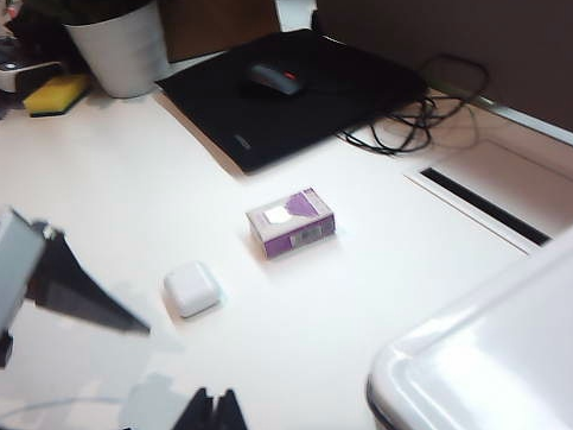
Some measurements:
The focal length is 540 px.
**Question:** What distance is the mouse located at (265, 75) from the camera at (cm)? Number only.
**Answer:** 75.5

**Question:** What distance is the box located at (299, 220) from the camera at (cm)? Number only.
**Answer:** 51.7

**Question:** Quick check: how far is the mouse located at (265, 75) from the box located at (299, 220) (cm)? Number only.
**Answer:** 30.9

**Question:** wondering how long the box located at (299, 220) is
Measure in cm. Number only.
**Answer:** 7.7

